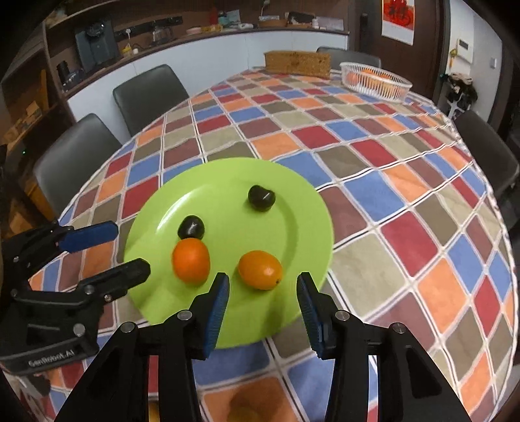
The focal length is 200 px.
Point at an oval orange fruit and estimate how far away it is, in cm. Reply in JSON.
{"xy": [260, 269], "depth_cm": 15.4}
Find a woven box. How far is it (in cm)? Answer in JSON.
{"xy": [297, 63], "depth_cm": 56.3}
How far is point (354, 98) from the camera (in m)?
0.440
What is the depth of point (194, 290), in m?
0.170
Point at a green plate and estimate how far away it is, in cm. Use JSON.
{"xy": [227, 181], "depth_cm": 24.2}
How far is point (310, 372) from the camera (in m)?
0.126
